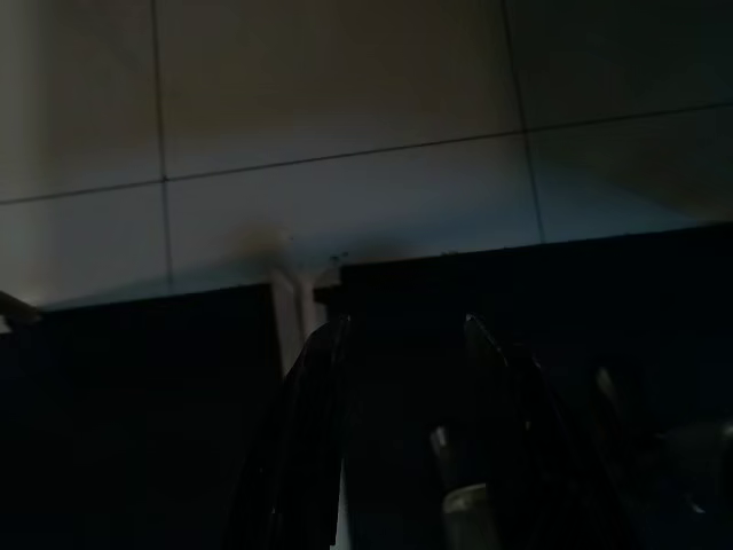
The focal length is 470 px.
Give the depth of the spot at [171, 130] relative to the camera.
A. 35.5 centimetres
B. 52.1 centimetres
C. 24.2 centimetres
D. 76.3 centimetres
D. 76.3 centimetres

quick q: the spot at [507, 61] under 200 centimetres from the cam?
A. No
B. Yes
B. Yes

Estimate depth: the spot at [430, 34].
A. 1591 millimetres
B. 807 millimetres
B. 807 millimetres

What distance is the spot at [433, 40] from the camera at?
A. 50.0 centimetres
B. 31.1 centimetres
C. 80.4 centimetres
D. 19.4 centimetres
C. 80.4 centimetres

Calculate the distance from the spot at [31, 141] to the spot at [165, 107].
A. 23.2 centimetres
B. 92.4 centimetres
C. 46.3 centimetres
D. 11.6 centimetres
A. 23.2 centimetres

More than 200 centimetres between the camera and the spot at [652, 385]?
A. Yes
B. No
B. No

